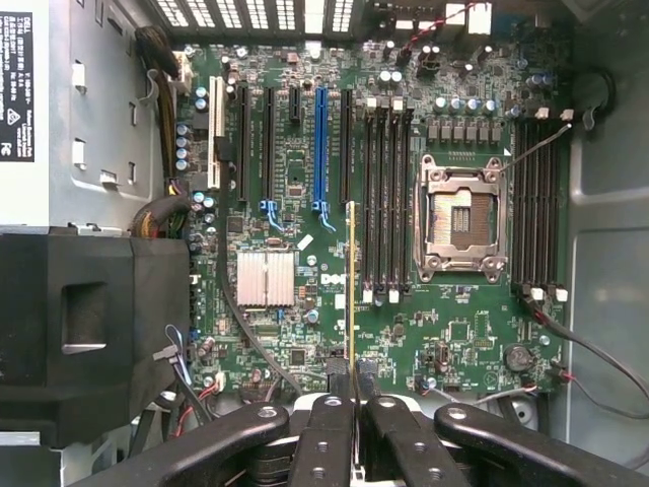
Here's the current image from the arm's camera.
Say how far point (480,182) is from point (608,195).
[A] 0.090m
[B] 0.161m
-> A
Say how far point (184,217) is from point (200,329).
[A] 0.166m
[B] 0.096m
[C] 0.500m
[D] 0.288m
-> B
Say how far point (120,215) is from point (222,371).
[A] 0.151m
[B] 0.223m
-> A
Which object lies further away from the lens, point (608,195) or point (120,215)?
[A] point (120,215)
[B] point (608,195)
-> B
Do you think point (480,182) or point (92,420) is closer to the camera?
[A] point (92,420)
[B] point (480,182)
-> A
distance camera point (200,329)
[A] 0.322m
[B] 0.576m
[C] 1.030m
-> A
